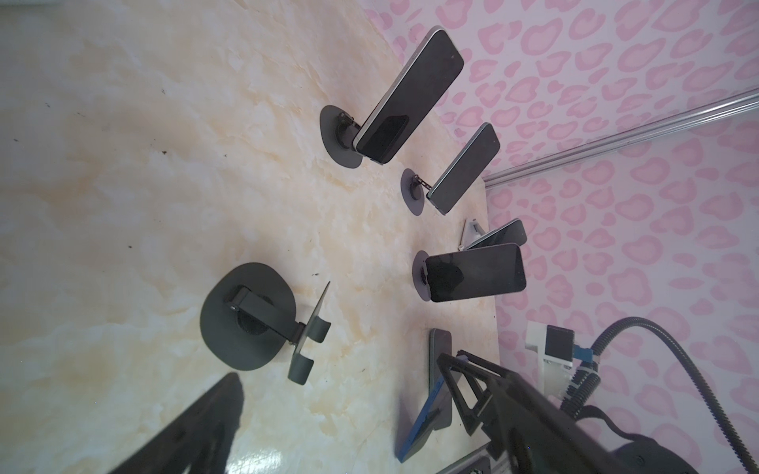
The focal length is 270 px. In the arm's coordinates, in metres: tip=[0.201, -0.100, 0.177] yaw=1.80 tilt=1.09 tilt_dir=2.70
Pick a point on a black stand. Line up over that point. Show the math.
Black stand: pixel (338, 125)
Spot straight below the gripper: (188, 357)
Error right in the picture ≈ 0.133 m
Error up in the picture ≈ 0.272 m
Picture right, in the arm's axes = (cos(yaw), sin(yaw)) = (cos(1.80), sin(1.80)) = (-0.227, 0.974)
Picture up, in the arm's axes = (-sin(yaw), cos(yaw)) = (-0.974, -0.227)
Move = error right * picture right + error up * picture up = 0.133 * (-0.227, 0.974) + 0.272 * (-0.974, -0.227) = (-0.295, 0.068) m
Goal = tip + move = (0.201, -0.100) + (-0.295, 0.068) = (-0.094, -0.032) m
Length of the move = sqrt((-0.295)^2 + 0.068^2) = 0.303 m
Lined up before the move (within 0.02 m)? 0.303 >= 0.02, so no
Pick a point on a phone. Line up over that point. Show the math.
Phone: pixel (428, 74)
Spot straight below the gripper: (188, 357)
Error right in the picture ≈ 0.139 m
Error up in the picture ≈ 0.269 m
Picture right, in the arm's axes = (cos(yaw), sin(yaw)) = (cos(1.80), sin(1.80)) = (-0.227, 0.974)
Picture up, in the arm's axes = (-sin(yaw), cos(yaw)) = (-0.974, -0.227)
Move = error right * picture right + error up * picture up = 0.139 * (-0.227, 0.974) + 0.269 * (-0.974, -0.227) = (-0.294, 0.074) m
Goal = tip + move = (0.201, -0.100) + (-0.294, 0.074) = (-0.093, -0.026) m
Length of the move = sqrt((-0.294)^2 + 0.074^2) = 0.303 m
Lined up before the move (within 0.02 m)? 0.303 >= 0.02, so no
